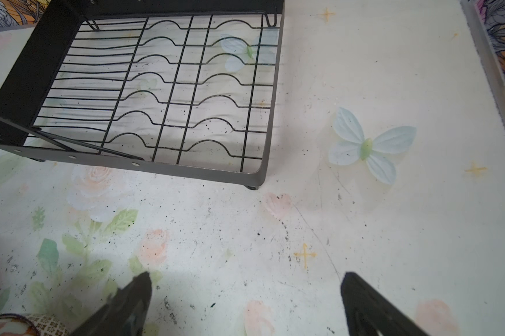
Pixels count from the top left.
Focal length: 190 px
Question: What forward advance puts the fingertips level with the dish rack at (x=141, y=82)?
Answer: ~28.5 cm

Question: Give me the side offset to the dish rack at (x=141, y=82), measured from the fingertips.
Answer: 16.8 cm to the left

Question: From the end effector's own viewpoint, up or down to point at the dish rack at (x=141, y=82)?
Answer: up

